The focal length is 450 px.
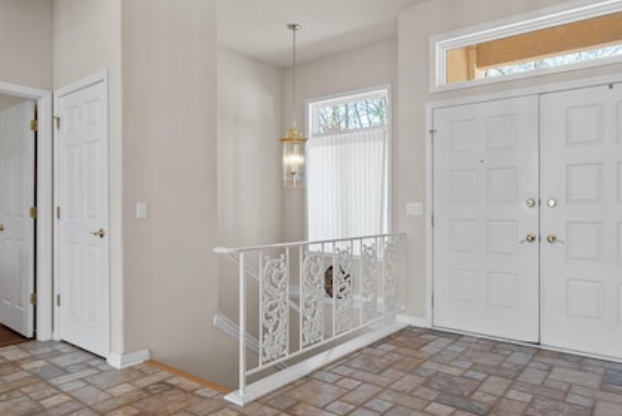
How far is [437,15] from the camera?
170 inches

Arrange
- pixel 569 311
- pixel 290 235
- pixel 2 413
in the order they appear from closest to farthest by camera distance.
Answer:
1. pixel 2 413
2. pixel 569 311
3. pixel 290 235

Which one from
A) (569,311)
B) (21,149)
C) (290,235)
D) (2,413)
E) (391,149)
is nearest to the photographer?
(2,413)

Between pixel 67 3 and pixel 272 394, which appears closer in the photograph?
pixel 272 394

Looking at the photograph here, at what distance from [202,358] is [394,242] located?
206cm

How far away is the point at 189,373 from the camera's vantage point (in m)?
3.60

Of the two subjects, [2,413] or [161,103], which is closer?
[2,413]

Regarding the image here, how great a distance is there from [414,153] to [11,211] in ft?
13.2

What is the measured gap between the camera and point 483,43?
4.07 m

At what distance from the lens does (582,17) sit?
3.55m

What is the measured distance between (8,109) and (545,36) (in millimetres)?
5135

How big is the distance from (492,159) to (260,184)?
3290mm

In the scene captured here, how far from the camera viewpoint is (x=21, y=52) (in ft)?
13.1

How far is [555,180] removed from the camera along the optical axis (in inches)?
143

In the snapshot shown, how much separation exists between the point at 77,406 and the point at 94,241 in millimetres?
1332

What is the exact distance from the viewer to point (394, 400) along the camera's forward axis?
2.74 metres

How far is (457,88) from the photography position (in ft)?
13.6

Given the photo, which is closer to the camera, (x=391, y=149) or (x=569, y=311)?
(x=569, y=311)

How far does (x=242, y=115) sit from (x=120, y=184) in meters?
2.90

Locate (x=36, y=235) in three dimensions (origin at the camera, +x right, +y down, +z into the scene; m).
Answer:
(-2.45, 0.25, 4.20)

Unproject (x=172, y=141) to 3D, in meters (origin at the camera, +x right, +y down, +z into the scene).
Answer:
(-1.12, -0.54, 3.79)

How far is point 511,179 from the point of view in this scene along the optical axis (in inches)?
152

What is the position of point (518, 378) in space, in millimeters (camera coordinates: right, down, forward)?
(1442, 1176, 3043)
